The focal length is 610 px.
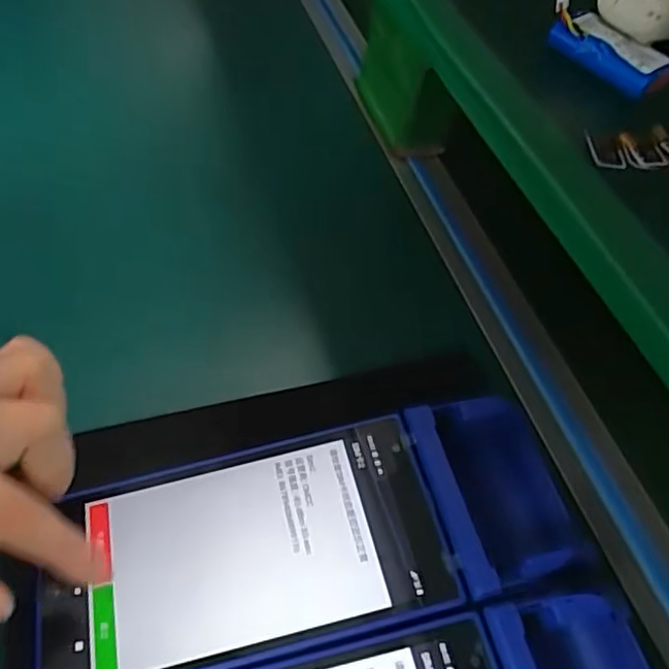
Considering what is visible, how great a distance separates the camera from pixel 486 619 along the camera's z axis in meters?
0.24

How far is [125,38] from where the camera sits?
1026 millimetres

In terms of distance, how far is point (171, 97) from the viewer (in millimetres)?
1185

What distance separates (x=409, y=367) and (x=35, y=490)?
0.673 feet

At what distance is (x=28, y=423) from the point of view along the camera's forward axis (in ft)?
0.69

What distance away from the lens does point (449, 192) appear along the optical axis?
0.47m

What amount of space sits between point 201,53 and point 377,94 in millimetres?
797

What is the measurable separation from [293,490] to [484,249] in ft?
0.77

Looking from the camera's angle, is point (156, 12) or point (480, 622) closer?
point (480, 622)

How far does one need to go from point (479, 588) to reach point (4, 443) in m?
0.18

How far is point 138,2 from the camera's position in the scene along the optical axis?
0.95m

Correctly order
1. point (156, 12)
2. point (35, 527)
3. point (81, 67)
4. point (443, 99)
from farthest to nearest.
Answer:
point (81, 67), point (156, 12), point (443, 99), point (35, 527)

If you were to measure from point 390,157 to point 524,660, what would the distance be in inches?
13.38

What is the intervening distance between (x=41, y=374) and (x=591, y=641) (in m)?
0.23

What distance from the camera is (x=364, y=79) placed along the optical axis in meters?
0.46

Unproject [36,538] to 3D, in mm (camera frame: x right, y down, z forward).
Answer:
(-102, 70, 208)

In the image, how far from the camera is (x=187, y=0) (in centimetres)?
97.4

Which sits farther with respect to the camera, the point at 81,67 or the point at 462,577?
the point at 81,67

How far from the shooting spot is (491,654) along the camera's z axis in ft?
0.76

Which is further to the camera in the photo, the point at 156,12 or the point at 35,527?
the point at 156,12

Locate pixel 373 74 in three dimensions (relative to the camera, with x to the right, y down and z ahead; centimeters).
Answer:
(2.9, -19.2, 44.7)

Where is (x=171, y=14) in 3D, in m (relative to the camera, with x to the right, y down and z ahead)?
(-0.275, -0.541, 0.992)

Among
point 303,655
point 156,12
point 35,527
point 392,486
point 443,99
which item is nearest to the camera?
point 35,527
